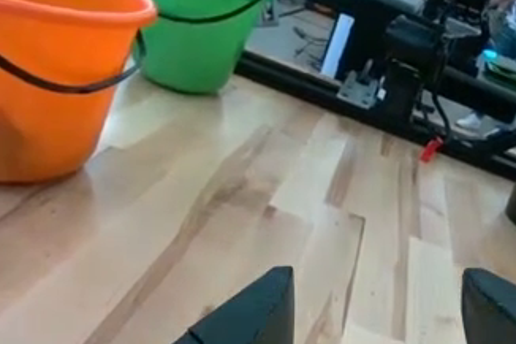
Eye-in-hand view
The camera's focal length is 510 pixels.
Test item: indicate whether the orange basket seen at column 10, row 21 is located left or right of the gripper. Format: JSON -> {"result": "left"}
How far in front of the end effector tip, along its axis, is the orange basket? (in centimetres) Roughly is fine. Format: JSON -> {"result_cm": 18}
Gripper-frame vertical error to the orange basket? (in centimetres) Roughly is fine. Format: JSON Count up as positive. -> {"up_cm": 5}
